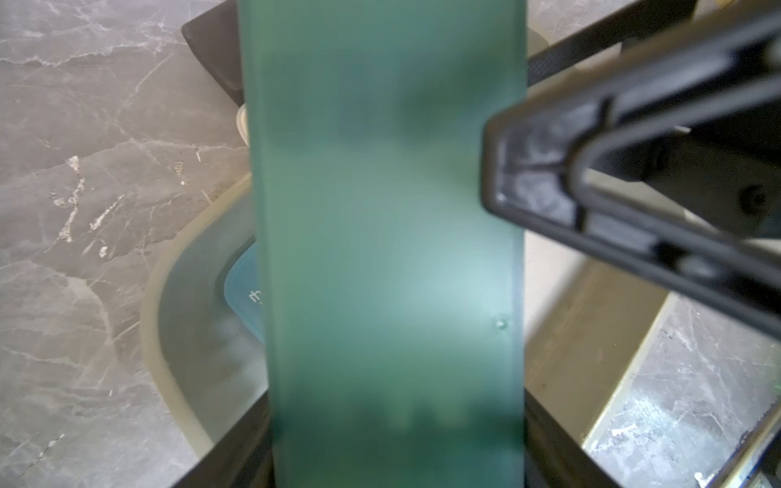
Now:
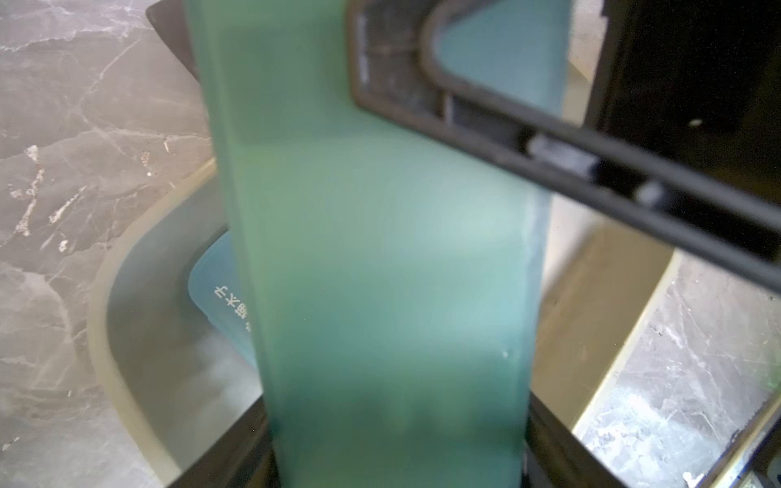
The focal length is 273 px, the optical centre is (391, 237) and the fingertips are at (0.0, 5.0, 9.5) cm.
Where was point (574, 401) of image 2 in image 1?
[591, 403]
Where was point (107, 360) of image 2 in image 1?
[160, 361]
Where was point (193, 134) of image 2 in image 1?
[223, 144]
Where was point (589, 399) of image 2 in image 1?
[606, 402]
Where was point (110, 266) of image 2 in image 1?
[159, 274]
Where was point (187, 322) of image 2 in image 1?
[223, 325]
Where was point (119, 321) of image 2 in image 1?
[168, 325]
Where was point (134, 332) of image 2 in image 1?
[180, 335]
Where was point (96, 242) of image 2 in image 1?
[133, 248]
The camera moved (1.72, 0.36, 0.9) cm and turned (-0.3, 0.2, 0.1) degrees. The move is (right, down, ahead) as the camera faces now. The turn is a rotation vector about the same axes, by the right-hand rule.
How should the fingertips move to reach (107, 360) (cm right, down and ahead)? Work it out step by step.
Same point in image 1: (160, 361)
Lens distortion: small
Without the rotation = (160, 361) rotated by (0.3, -0.2, -0.1) degrees = (159, 360)
Shift in x = 159 - 107 = 52 px
Pixels from centre = 159 - 391 = -232 px
Depth = (focal length * move right - pixels from centre * move ahead) / shift = (273 * 1.72 - (-232) * 0.9) / 52 = (469.56 - (-208.8)) / 52 = 678.36 / 52 = 13.0 cm
Right of the camera ≈ -13.6 cm
Down from the camera ≈ 5.6 cm
Offset = (right, down, depth) - fingertips = (-13.6, 5.6, 13.0) - (0.0, 5.0, 9.5) = (-13.6, 0.6, 3.5) cm
If I closed now, would that point be between the fingertips? no
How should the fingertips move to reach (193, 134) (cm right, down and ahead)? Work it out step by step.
Same point in image 1: (223, 144)
Lens distortion: small
Without the rotation = (223, 144) rotated by (0.3, -0.2, -0.1) degrees = (221, 142)
Shift in x = 221 - 193 = 28 px
Pixels from centre = 221 - 391 = -170 px
Depth = (focal length * move right - pixels from centre * move ahead) / shift = (273 * 1.72 - (-170) * 0.9) / 28 = (469.56 - (-153)) / 28 = 622.56 / 28 = 22.2 cm
Right of the camera ≈ -16.2 cm
Down from the camera ≈ -7.8 cm
Offset = (right, down, depth) - fingertips = (-16.2, -7.8, 22.2) - (0.0, 5.0, 9.5) = (-16.2, -12.8, 12.7) cm
If I closed now, would that point be between the fingertips? no
